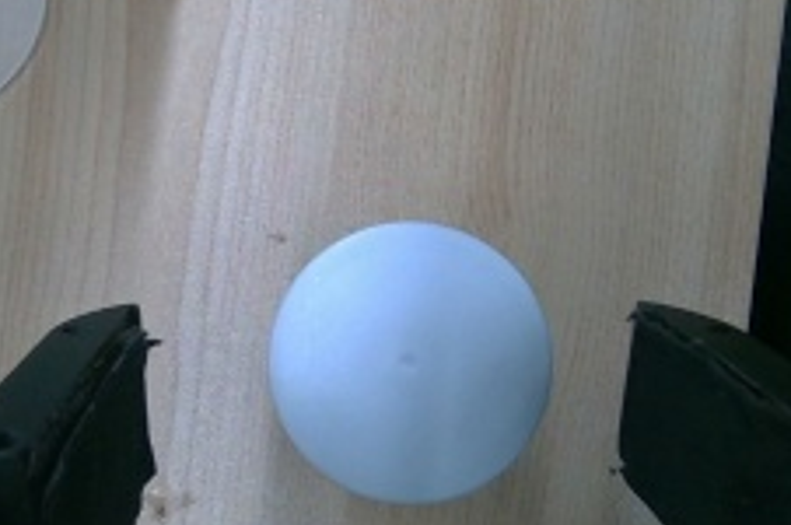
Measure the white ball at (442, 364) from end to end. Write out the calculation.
True size: about 4.0 cm
Edge pixels: (271, 364), (551, 364)
Apparent size = 551 - 271 = 280 px
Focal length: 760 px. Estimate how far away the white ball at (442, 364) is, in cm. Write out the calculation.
Distance from the camera = focal length * true size / apparent size = 760 * 4.0 / 280 = 10.9 cm
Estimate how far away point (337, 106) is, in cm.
16.3
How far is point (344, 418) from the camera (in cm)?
11.0
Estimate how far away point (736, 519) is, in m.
0.078
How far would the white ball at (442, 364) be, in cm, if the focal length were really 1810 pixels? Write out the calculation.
Distance from the camera = focal length * true size / apparent size = 1810 * 4.0 / 280 = 25.9 cm
